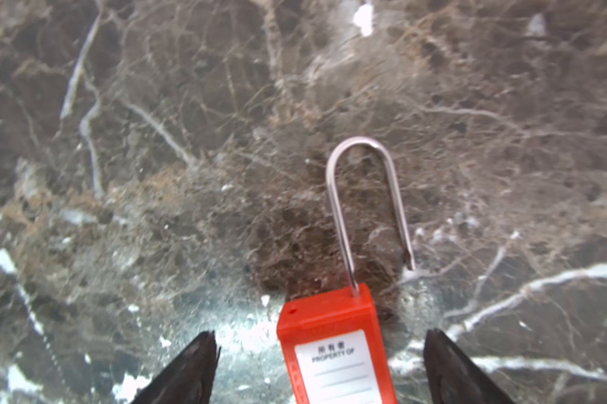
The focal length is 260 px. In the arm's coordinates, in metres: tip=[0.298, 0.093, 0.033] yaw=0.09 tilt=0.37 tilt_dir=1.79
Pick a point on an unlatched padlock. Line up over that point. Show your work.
Unlatched padlock: pixel (337, 370)
Where the gripper would land: (316, 338)
Offset right in the image: about 0.008 m
Offset up in the image: about -0.012 m
Image right, in the arm's axes = (cos(yaw), sin(yaw)) = (cos(0.09), sin(0.09)) = (0.996, 0.090)
Image up, in the arm's axes = (-sin(yaw), cos(yaw)) = (-0.090, 0.996)
Move = offset right * image right + offset up * image up = 0.008 * (0.996, 0.090) + (-0.012) * (-0.090, 0.996) = (0.009, -0.011) m
Target = tip + move = (0.298, 0.093) + (0.009, -0.011) = (0.307, 0.082) m
Length of the move = sqrt(0.009^2 + (-0.011)^2) = 0.014 m
Lined up already (within 0.02 m)? 0.014 < 0.02, so yes
